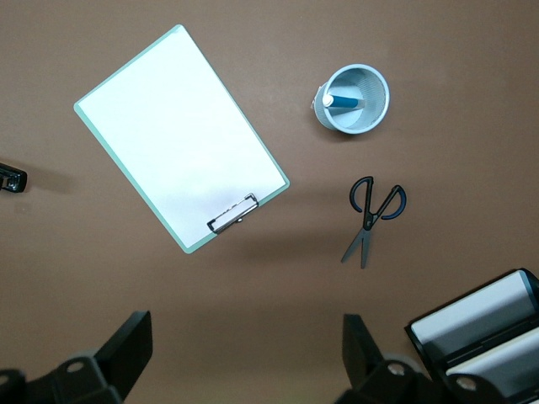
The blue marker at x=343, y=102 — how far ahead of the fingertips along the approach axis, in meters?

0.346 meters along the approach axis.

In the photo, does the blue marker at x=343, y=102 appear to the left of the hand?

No.

